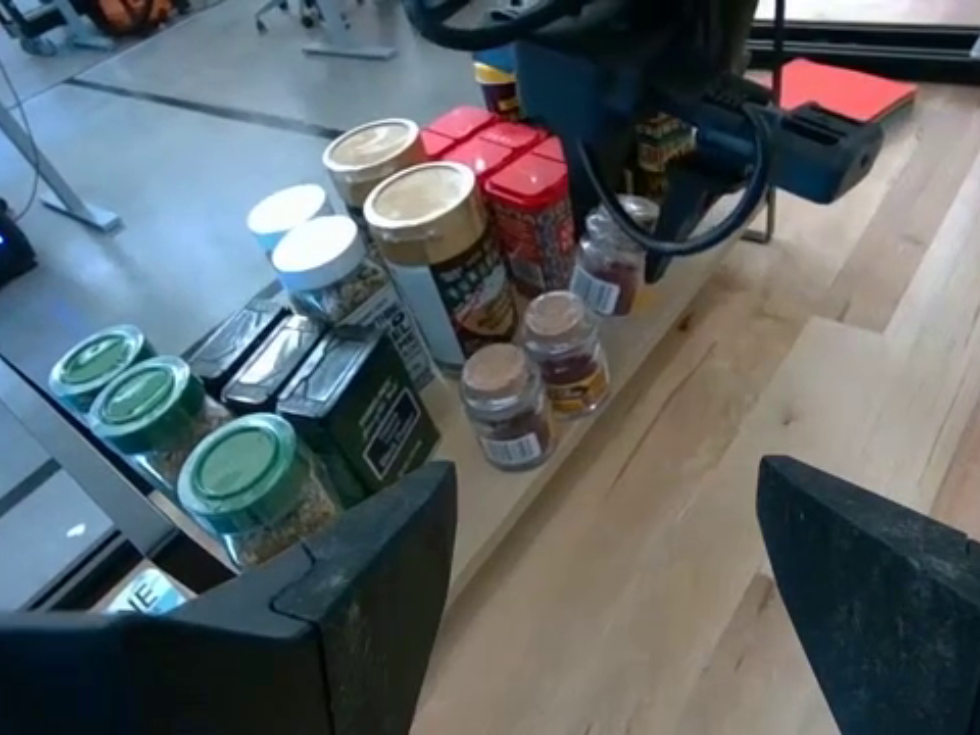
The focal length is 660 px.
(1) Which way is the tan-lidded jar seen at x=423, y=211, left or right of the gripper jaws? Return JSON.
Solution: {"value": "left"}
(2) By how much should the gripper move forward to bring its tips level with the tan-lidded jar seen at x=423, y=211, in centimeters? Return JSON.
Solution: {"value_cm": 22.5}
